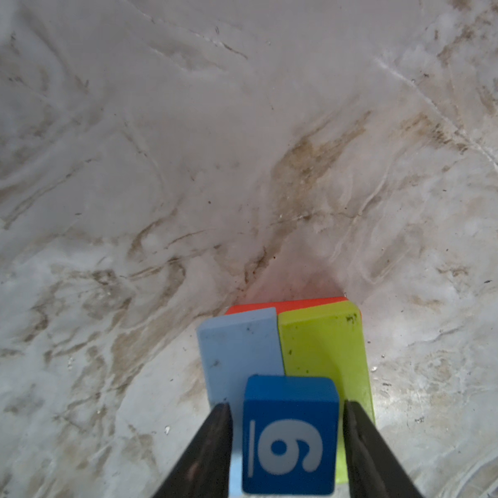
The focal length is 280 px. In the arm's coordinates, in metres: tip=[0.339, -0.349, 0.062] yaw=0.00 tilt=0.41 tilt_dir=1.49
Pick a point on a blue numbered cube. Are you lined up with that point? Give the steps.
Blue numbered cube: at (289, 445)
Where the gripper would land: (288, 425)
Offset right in the image ≈ 0.000 m
Offset up in the image ≈ 0.000 m
Image right, in the arm's axes = (cos(yaw), sin(yaw)) = (cos(0.00), sin(0.00)) = (1.000, 0.000)
Image up, in the arm's axes = (-sin(yaw), cos(yaw)) = (0.000, 1.000)
Move = offset right × image right + offset up × image up = 0.000 × (1.000, 0.000) + 0.000 × (0.000, 1.000) = (0.000, 0.000) m
Goal = tip + move = (0.339, -0.349) + (0.000, 0.000) = (0.339, -0.349) m
Length of the move = √(0.000² + 0.000²) = 0.000 m
Lined up (within 0.02 m)? 0.000 < 0.02, so yes
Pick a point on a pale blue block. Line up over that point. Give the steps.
Pale blue block: at (239, 354)
Where the gripper would land: (288, 425)
Offset right in the image ≈ -0.017 m
Offset up in the image ≈ 0.020 m
Image right, in the arm's axes = (cos(yaw), sin(yaw)) = (cos(0.00), sin(0.00)) = (1.000, 0.000)
Image up, in the arm's axes = (-sin(yaw), cos(yaw)) = (0.000, 1.000)
Move = offset right × image right + offset up × image up = -0.017 × (1.000, 0.000) + 0.020 × (0.000, 1.000) = (-0.017, 0.020) m
Goal = tip + move = (0.339, -0.349) + (-0.017, 0.020) = (0.322, -0.329) m
Length of the move = √((-0.017)² + 0.020²) = 0.026 m
Lined up before moving (within 0.02 m)? 0.026 ≥ 0.02, so no
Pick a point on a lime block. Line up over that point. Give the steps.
Lime block: at (322, 350)
Where the gripper would land: (288, 425)
Offset right in the image ≈ 0.013 m
Offset up in the image ≈ 0.020 m
Image right, in the arm's axes = (cos(yaw), sin(yaw)) = (cos(0.00), sin(0.00)) = (1.000, 0.000)
Image up, in the arm's axes = (-sin(yaw), cos(yaw)) = (0.000, 1.000)
Move = offset right × image right + offset up × image up = 0.013 × (1.000, 0.000) + 0.020 × (0.000, 1.000) = (0.013, 0.020) m
Goal = tip + move = (0.339, -0.349) + (0.013, 0.020) = (0.352, -0.329) m
Length of the move = √(0.013² + 0.020²) = 0.024 m
Lined up before moving (within 0.02 m)? 0.024 ≥ 0.02, so no
